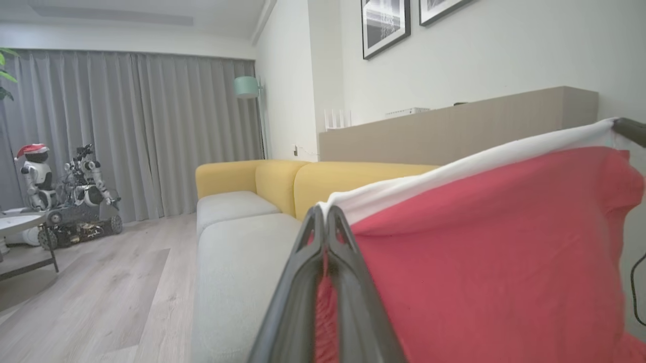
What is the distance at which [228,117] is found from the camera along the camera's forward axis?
348.3cm

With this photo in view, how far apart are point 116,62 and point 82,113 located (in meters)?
0.723

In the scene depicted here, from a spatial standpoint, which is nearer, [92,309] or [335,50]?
[92,309]

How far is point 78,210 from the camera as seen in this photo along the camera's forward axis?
2422 millimetres

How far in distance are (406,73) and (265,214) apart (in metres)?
1.247

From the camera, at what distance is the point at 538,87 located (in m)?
0.864

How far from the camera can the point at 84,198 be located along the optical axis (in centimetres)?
248.6

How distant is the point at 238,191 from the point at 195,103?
1538 millimetres

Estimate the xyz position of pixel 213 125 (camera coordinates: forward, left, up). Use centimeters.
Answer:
(341.1, 151.7, 93.2)

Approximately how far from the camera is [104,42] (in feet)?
8.926

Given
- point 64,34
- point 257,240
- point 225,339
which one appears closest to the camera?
point 225,339

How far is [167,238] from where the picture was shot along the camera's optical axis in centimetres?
235.0

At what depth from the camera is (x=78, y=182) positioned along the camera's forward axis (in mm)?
2508

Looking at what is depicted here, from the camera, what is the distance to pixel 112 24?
8.969 feet

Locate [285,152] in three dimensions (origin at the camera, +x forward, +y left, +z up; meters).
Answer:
(2.746, 0.410, 0.447)

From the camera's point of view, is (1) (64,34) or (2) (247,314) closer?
(2) (247,314)

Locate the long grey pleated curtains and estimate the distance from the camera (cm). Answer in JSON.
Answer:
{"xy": [125, 135], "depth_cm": 293.7}

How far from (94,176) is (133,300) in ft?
6.639
